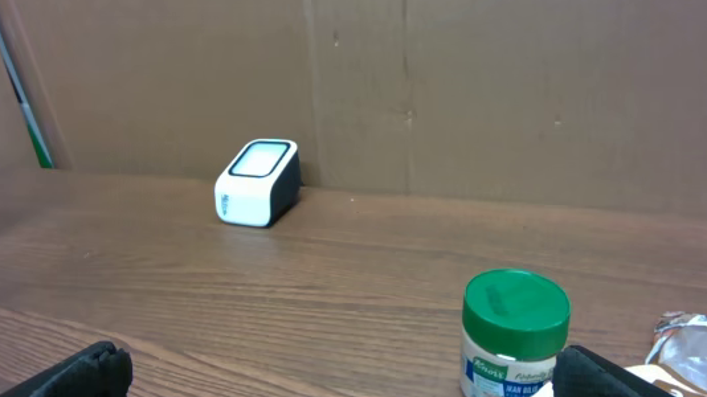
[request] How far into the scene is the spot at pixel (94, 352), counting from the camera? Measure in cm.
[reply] 8.1
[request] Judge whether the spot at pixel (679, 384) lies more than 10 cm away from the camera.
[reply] Yes
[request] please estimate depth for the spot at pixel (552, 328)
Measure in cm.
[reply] 25.0
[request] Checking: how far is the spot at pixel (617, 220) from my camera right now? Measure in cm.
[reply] 53.5
